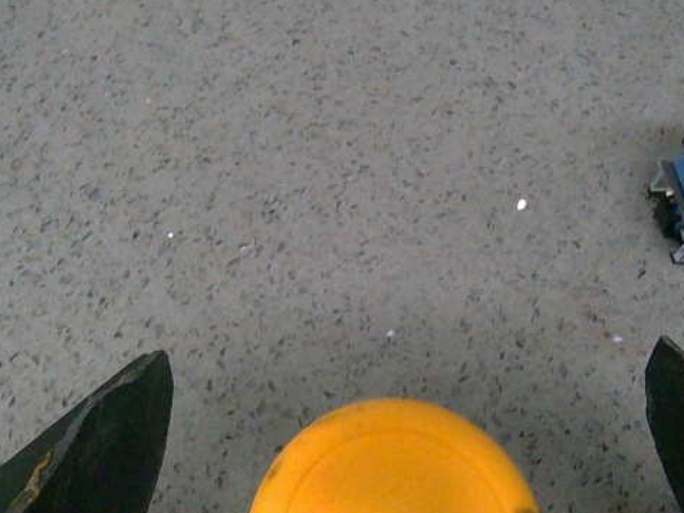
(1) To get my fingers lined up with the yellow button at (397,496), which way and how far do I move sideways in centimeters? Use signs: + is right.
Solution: -0.4
